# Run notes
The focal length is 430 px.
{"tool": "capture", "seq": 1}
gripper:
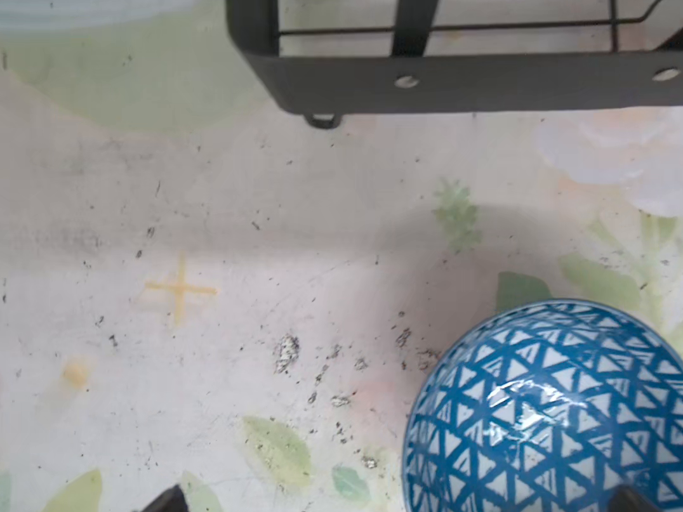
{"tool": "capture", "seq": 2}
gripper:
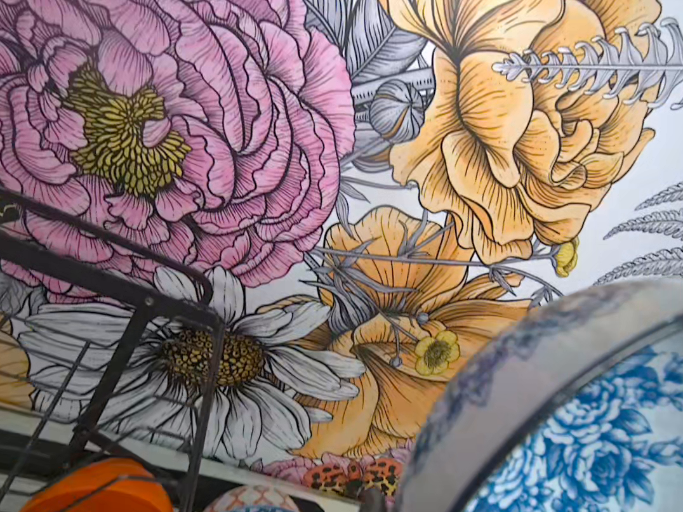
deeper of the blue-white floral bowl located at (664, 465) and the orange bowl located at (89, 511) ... the orange bowl
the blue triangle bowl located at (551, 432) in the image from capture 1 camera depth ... 173 mm
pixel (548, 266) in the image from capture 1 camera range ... 202 mm
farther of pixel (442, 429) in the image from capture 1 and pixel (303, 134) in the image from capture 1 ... pixel (303, 134) in the image from capture 1
